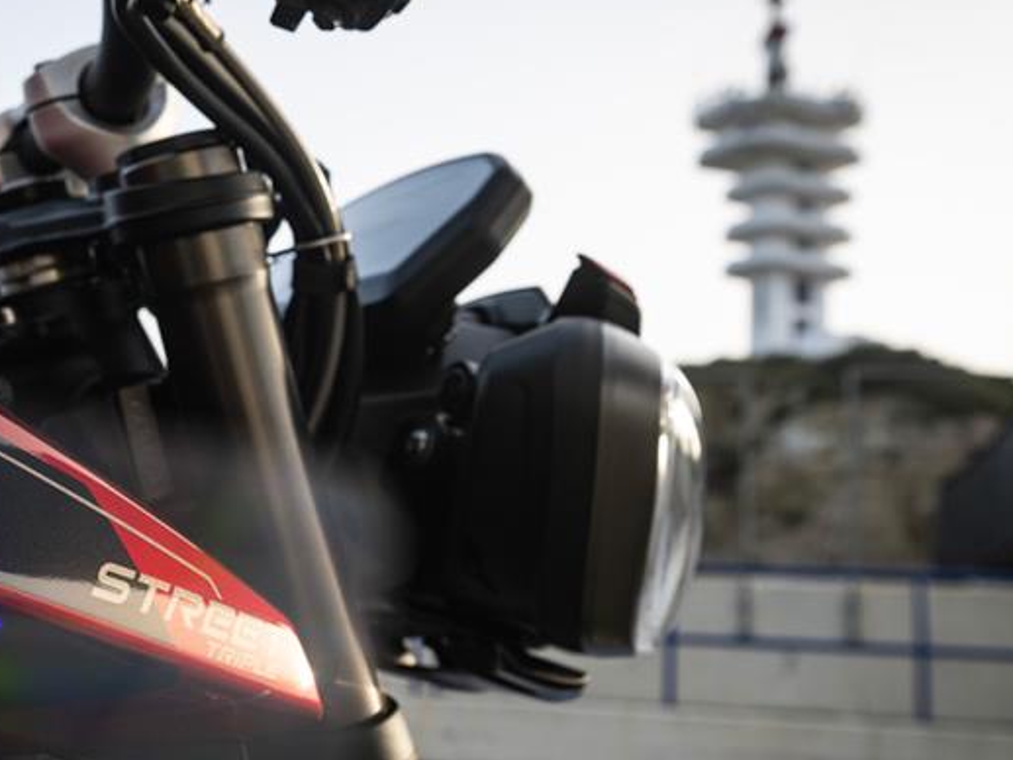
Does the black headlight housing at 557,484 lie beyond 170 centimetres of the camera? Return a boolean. false
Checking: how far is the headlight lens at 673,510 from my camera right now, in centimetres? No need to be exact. Around 107 centimetres.
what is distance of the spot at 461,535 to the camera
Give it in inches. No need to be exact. Roughly 43 inches from the viewpoint.
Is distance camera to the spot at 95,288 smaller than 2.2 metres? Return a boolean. true
